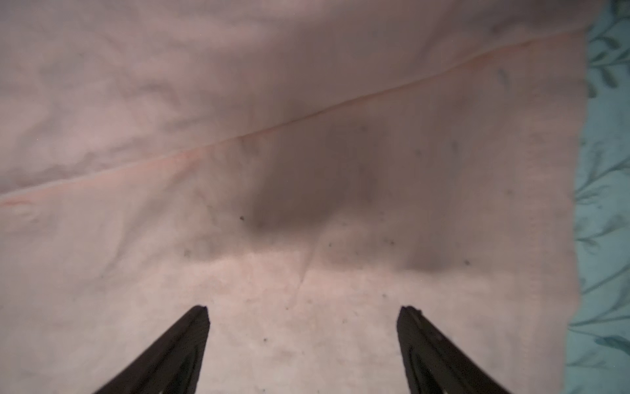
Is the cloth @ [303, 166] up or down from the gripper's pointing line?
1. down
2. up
2
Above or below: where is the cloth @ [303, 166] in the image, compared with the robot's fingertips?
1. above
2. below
1
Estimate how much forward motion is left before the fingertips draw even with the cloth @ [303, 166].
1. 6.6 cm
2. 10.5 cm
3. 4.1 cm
3
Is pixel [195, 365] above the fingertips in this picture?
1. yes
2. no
2
